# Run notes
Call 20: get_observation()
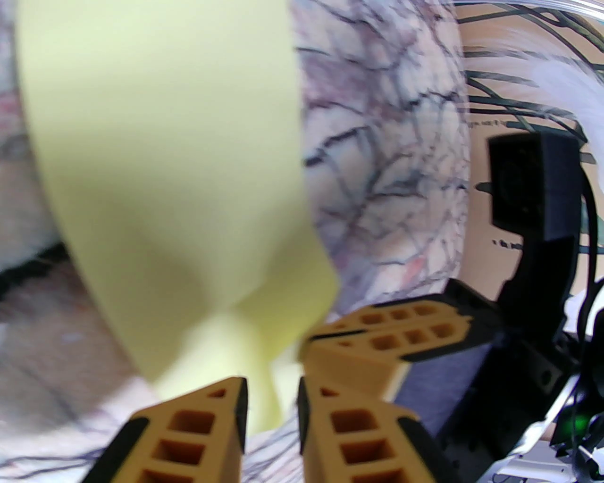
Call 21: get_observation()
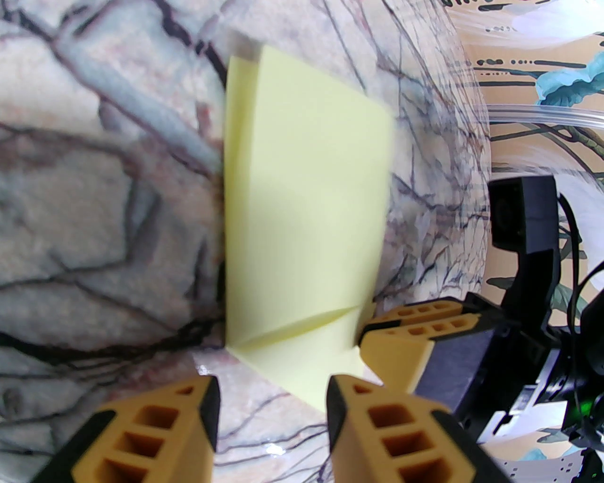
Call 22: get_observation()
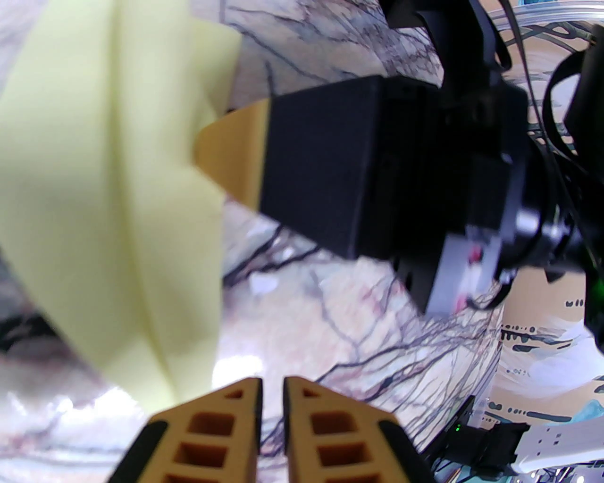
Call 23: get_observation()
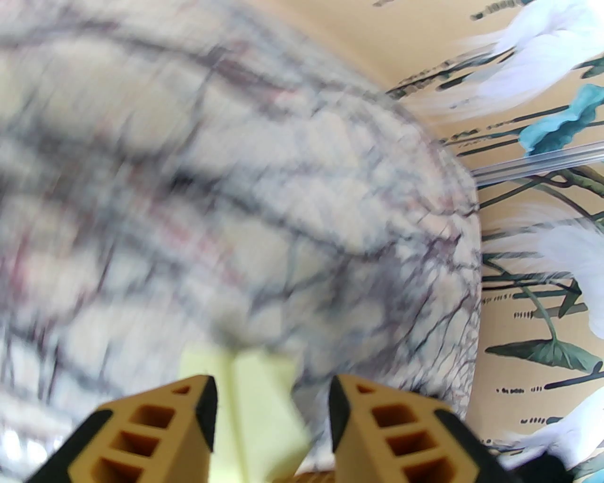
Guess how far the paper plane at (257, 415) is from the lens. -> In camera coordinates, the paper plane at (257, 415) has a depth of 21.4cm.
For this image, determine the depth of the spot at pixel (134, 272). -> The spot at pixel (134, 272) sits 17.9cm from the camera.
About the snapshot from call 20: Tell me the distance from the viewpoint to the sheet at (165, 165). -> The sheet at (165, 165) is at a depth of 9.1cm.
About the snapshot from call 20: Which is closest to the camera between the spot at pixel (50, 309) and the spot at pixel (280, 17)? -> Comparing the spot at pixel (50, 309) and the spot at pixel (280, 17), the smaller distance from the camera belongs to the spot at pixel (50, 309).
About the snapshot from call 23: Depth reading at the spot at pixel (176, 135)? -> The picture puts the spot at pixel (176, 135) at a depth of 20.5cm.
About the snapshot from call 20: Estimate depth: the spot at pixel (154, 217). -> From where the picture was taken, the spot at pixel (154, 217) is about 9.2cm away.
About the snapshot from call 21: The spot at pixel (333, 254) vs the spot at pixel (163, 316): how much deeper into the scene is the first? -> The depth of the spot at pixel (333, 254) minus the depth of the spot at pixel (163, 316) comes out to 5.0cm.
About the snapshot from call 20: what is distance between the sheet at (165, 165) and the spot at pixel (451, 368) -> The actual distance between the sheet at (165, 165) and the spot at pixel (451, 368) is close to 11.4cm.
